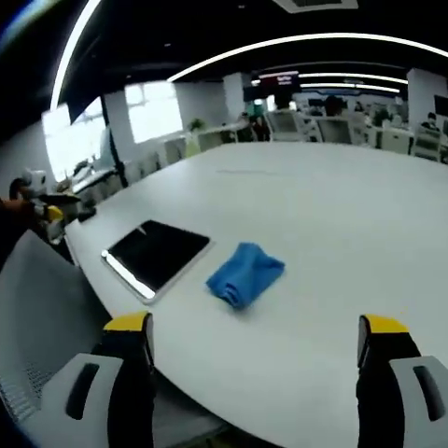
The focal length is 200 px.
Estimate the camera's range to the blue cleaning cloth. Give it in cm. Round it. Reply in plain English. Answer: The blue cleaning cloth sits about 22 centimeters away.
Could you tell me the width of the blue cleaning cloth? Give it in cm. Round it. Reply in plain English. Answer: About 6 centimeters.
